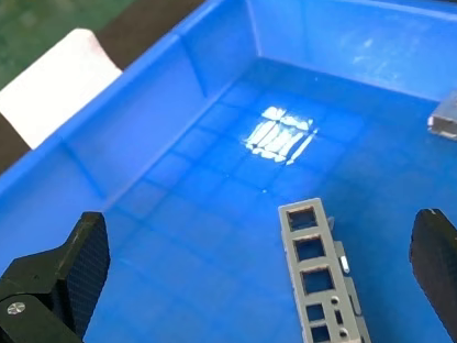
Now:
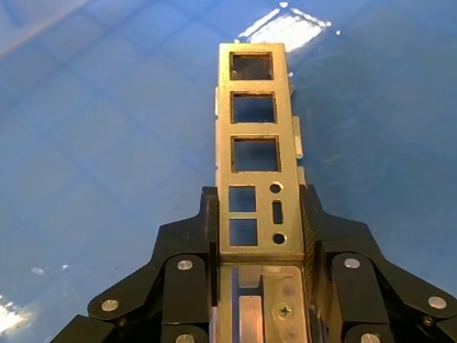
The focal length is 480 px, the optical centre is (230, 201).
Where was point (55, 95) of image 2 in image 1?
[141, 246]
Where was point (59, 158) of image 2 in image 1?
[157, 292]
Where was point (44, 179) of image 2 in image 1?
[150, 309]
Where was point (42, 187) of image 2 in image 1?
[150, 315]
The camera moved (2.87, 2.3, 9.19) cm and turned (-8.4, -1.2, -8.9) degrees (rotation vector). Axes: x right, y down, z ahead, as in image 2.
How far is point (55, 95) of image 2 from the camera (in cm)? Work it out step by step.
In image 1: (141, 246)
Lens distortion: small
Without the rotation = (141, 246) rotated by (8.4, 1.2, 8.9) degrees = (151, 162)
Shift in x = 151 − 55 = 96 px
Pixels from centre = 151 − 230 = -79 px
Depth = (focal length × move right − pixels from centre × move ahead) / shift = (480 × 2.87 − (-79) × 9.19) / 96 = (1377.6 − (-726.01)) / 96 = 2103.61 / 96 = 21.9 cm
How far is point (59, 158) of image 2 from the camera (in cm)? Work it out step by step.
In image 1: (157, 292)
Lens distortion: small
Without the rotation = (157, 292) rotated by (8.4, 1.2, 8.9) degrees = (161, 209)
Shift in x = 161 − 59 = 102 px
Pixels from centre = 161 − 230 = -69 px
Depth = (focal length × move right − pixels from centre × move ahead) / shift = (480 × 2.87 − (-69) × 9.19) / 102 = (1377.6 − (-634.11)) / 102 = 2011.71 / 102 = 19.7 cm
